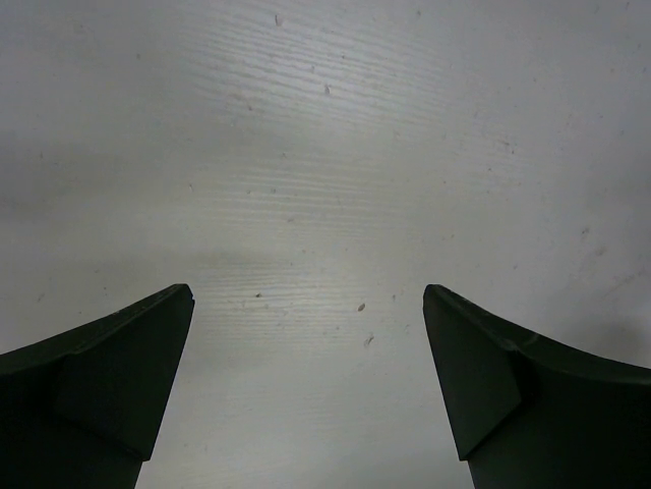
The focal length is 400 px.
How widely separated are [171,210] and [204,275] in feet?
0.13

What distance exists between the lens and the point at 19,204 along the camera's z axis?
181 mm

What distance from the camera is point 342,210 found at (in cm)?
23.9

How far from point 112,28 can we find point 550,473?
0.22 meters

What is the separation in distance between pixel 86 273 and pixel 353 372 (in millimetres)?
176

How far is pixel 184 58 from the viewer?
7.38 inches

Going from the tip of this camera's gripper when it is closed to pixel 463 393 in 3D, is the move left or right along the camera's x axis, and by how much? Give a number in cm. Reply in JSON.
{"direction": "right", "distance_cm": 4.3}

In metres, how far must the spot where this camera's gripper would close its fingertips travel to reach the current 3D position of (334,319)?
0.11

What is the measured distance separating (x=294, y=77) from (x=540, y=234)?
0.22 m

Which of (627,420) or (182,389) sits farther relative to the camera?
(182,389)

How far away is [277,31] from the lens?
7.79 inches

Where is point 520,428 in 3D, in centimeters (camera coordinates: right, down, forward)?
(3.8, 3.5, 7.9)

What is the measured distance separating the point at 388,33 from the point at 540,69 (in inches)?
4.51

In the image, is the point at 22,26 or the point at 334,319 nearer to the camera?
the point at 22,26

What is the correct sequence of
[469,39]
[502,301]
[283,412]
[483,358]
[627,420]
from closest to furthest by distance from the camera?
[627,420]
[483,358]
[469,39]
[283,412]
[502,301]

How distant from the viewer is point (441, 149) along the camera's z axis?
250mm

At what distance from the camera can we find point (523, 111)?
0.865 feet

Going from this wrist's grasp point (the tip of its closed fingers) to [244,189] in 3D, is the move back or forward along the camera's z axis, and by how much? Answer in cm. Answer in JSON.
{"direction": "forward", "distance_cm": 6.6}

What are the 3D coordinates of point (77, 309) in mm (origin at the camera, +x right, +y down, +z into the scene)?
(-129, 30, 203)

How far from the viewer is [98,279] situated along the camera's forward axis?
203 millimetres

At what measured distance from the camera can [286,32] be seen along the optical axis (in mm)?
199

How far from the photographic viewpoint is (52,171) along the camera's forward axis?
0.18 meters

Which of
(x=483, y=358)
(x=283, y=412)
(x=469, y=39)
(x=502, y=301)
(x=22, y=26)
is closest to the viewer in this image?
(x=483, y=358)

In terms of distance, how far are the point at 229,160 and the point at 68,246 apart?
8.9 cm

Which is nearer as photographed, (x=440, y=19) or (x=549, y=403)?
(x=549, y=403)

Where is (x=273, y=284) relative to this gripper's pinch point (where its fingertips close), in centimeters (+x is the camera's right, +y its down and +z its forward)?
(-2.7, 0.4, 8.8)

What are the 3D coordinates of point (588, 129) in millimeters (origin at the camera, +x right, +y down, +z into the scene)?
(191, -88, 289)
